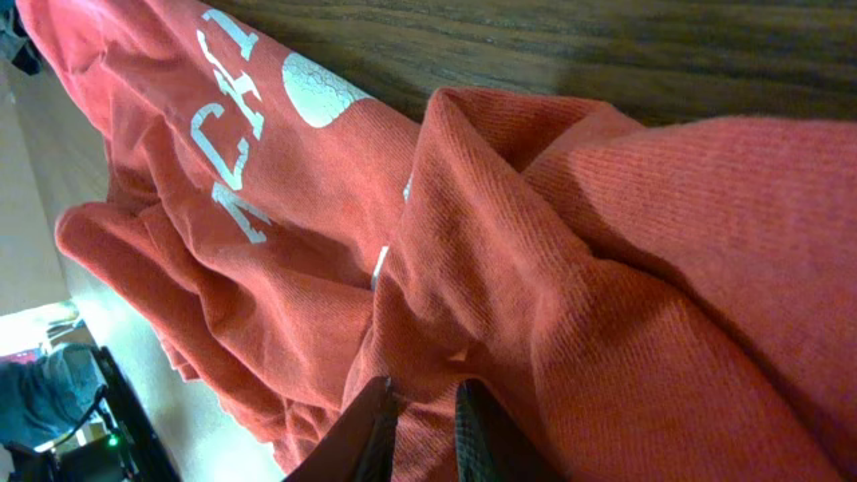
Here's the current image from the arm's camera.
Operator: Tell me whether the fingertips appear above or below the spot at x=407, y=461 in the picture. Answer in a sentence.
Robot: The fingertips appear above the spot at x=407, y=461 in the picture.
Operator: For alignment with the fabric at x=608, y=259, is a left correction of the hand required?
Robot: no
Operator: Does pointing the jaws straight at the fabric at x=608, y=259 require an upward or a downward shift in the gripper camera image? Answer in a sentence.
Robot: The answer is up.
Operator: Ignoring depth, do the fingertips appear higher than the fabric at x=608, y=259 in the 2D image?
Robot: No.
